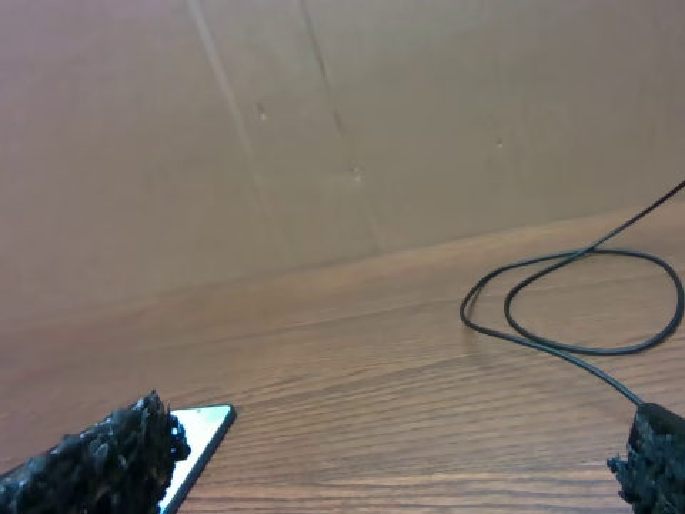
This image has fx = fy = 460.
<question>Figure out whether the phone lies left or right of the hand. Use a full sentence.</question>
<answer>For alignment with the phone, the direction of travel is left.</answer>
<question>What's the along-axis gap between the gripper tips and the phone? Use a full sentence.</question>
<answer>Looking down the gripper's axis, the fingertips are behind the phone by 0.235 meters.</answer>
